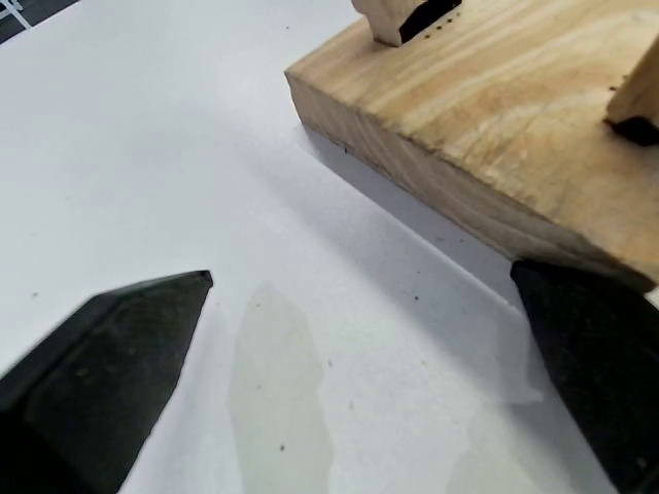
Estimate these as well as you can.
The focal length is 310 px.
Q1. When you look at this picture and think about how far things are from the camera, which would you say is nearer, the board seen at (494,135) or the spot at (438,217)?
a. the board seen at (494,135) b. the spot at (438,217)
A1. a.

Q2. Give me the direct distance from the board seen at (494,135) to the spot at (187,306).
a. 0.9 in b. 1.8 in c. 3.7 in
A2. c.

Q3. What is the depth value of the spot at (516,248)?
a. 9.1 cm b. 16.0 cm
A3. a.

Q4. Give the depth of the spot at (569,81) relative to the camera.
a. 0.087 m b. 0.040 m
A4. a.

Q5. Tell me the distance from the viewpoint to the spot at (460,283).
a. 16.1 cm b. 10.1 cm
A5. b.

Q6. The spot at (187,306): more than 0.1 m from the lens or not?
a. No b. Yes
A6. a.

